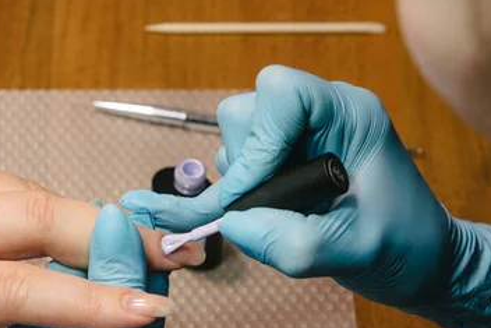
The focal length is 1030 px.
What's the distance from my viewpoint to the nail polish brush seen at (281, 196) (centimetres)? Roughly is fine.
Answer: 30 centimetres from the camera.
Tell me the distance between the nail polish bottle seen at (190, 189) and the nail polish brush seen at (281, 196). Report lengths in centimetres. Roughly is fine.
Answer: Just about 7 centimetres.
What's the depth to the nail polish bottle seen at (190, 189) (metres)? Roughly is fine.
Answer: It's roughly 0.36 metres from the lens.
